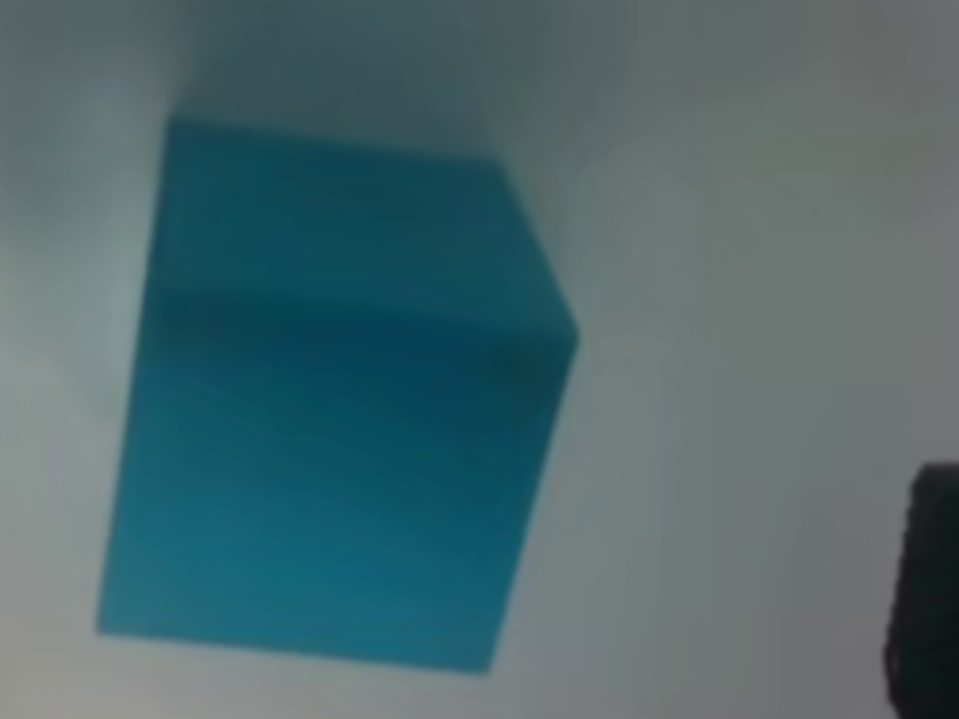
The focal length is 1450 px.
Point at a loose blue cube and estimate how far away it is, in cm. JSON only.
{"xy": [336, 394], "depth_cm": 13.0}
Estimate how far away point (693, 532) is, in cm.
18.8
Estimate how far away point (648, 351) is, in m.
0.179
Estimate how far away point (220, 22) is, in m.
0.163
